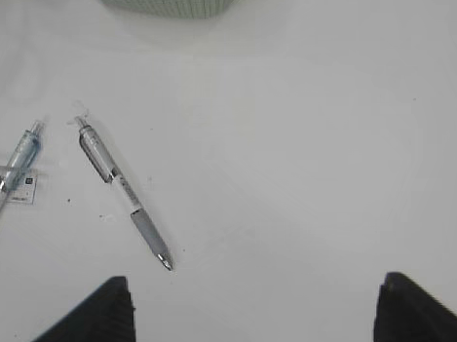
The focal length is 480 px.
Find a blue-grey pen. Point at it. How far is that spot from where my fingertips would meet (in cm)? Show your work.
Where the fingertips would meet: at (252, 288), depth ≈ 12.1 cm
Blue-grey pen: at (92, 143), depth ≈ 39.7 cm
Forward = object depth − fingertip depth = 39.7 − 12.1 = 27.6 cm
Right of the fingertips ≈ -13.5 cm
Down from the fingertips ≈ -6.2 cm
Distance = √(forward² + right² + down²) = √(27.6² + (-13.5)² + (-6.2)²) = 31.3 cm
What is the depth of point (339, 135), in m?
0.414
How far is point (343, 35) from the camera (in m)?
0.425
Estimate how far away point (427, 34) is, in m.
0.427
